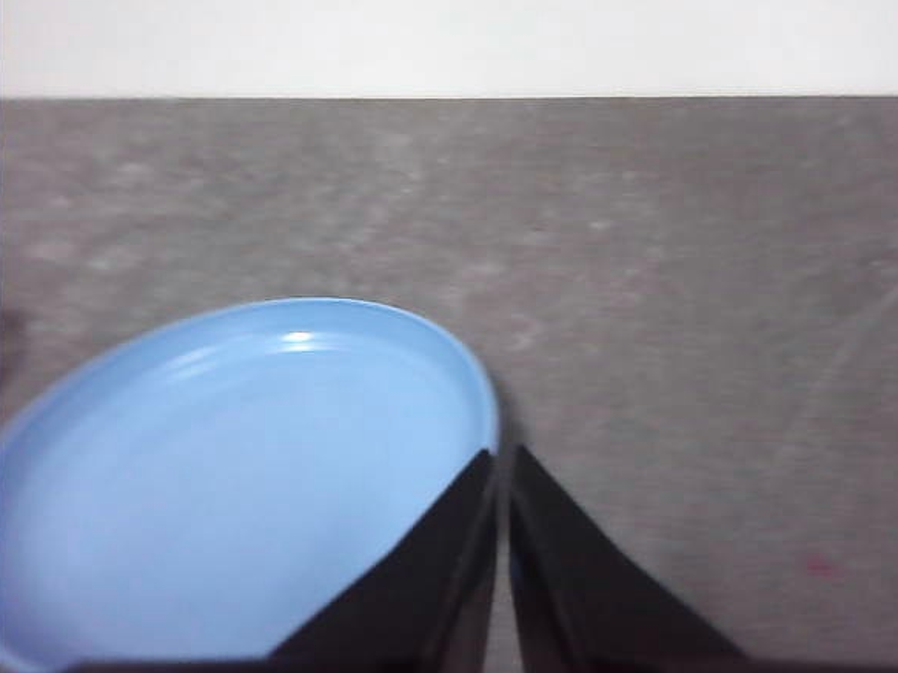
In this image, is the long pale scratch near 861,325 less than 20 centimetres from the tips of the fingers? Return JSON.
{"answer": false}
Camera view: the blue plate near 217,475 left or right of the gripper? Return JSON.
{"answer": "left"}
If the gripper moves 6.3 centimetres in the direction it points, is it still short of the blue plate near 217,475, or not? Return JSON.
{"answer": true}
